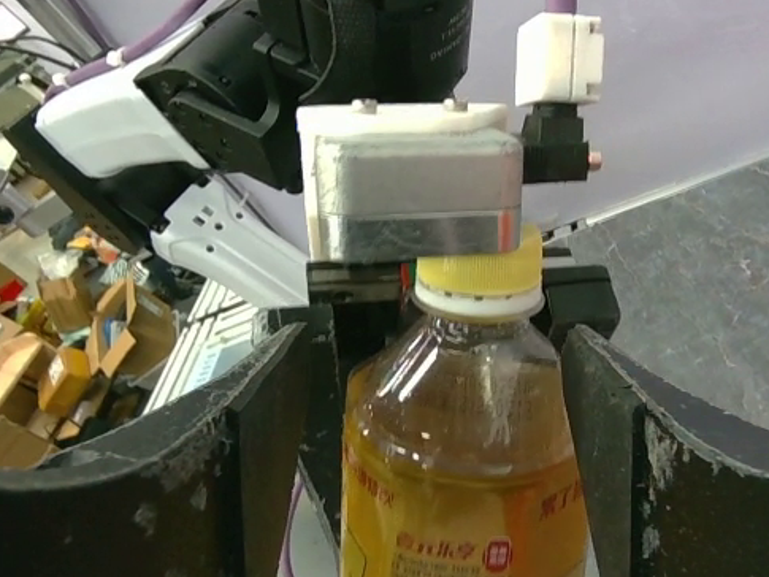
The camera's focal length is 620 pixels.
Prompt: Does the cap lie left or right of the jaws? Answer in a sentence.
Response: To grasp the cap, the jaws have to slide right.

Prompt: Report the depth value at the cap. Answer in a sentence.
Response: The camera is separated from the cap by 14 centimeters.

